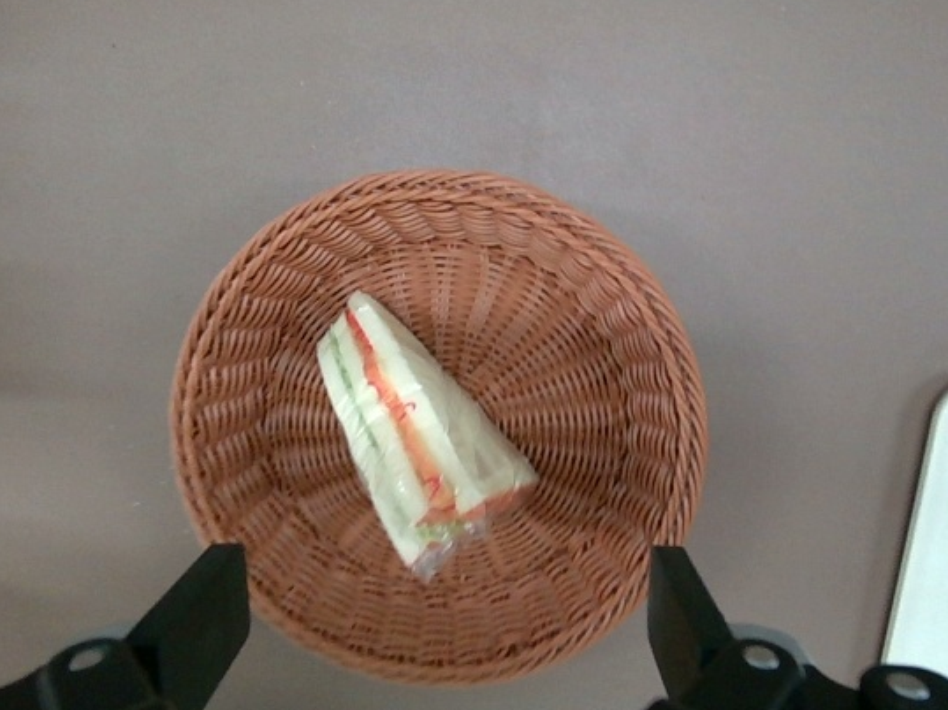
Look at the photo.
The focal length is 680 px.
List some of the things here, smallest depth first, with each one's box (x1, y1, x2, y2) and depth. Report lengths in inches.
1. wrapped sandwich: [317, 292, 536, 580], 12.2 in
2. brown wicker basket: [171, 170, 707, 685], 15.8 in

